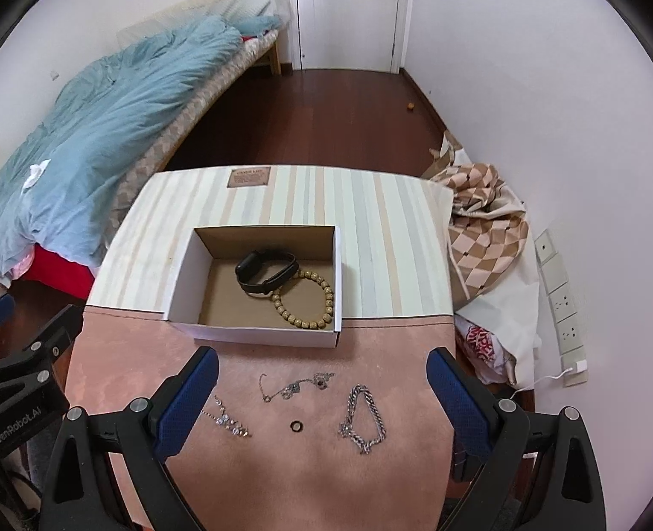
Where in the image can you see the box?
(256, 331)

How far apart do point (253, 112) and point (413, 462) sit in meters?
1.77

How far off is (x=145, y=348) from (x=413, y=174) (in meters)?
1.18

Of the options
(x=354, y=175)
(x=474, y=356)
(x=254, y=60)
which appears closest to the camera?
(x=354, y=175)

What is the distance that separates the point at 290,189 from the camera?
1.366 ft

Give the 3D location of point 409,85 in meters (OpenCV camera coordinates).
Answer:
(0.675, -1.466, 1.691)

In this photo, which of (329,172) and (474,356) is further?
(474,356)

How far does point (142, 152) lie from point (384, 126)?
1240mm

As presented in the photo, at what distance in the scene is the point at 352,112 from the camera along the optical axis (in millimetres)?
1390

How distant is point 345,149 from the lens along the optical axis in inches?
46.81

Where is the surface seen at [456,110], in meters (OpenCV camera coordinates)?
(0.669, -0.806, 1.066)

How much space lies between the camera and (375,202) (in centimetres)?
40.2

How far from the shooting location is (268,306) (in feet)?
1.03

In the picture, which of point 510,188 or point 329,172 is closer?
point 329,172

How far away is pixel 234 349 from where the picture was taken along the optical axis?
11.34 inches

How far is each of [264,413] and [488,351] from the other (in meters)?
0.55

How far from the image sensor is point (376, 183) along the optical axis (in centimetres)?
42.5

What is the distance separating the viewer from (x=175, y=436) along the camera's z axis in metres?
0.06
